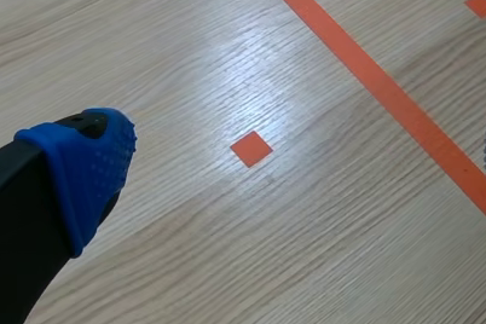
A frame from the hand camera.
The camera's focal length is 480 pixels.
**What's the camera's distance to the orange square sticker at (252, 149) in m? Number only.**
0.311

